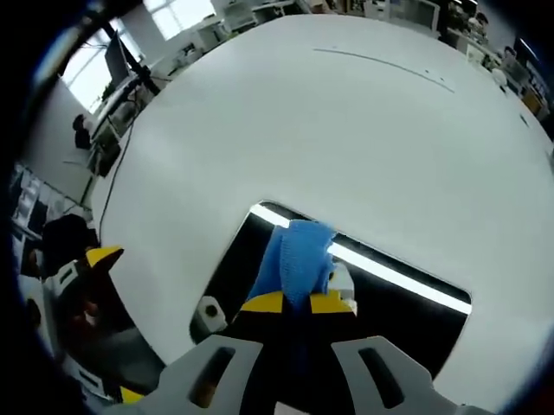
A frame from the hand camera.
Hey, which is nearer the camera, pixel (334, 303) or pixel (441, 168)?
The closer one is pixel (334, 303).
Hey, which is nearer the camera, pixel (322, 198) or pixel (360, 251)?
The closer one is pixel (360, 251).
Hey, which is nearer the camera, pixel (350, 206) or pixel (418, 104)?
The closer one is pixel (350, 206).
Is pixel (350, 169) less than 69 mm out from the lens? Yes or no?
no
I want to know how far pixel (334, 303) is from pixel (322, 198). Give it in millimetres.
I get 95 mm.
